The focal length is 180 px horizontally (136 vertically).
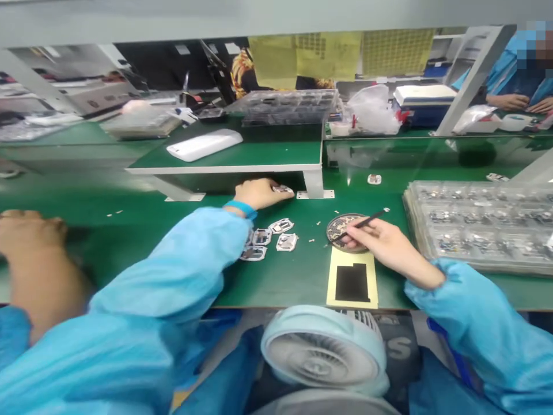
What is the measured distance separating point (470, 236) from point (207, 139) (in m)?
0.58

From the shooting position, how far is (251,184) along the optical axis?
0.41 m

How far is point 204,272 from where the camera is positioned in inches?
11.24

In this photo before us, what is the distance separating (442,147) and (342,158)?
0.49 meters

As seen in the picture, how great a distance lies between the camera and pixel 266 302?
1.050 feet

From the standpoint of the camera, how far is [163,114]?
100.5cm

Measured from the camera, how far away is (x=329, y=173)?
82.9 cm

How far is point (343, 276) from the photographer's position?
1.007ft

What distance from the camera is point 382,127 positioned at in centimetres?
62.3

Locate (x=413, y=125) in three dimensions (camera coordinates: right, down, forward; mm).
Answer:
(548, -447, 599)

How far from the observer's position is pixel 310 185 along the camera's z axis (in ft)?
1.34

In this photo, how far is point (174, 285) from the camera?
27.6 cm

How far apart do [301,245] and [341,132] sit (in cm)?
62.4

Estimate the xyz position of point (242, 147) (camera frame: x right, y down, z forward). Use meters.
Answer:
(-0.074, -0.188, 0.463)

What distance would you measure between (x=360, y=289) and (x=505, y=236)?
10.69 inches

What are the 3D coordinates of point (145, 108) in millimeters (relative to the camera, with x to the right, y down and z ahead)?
(-602, -635, 1075)
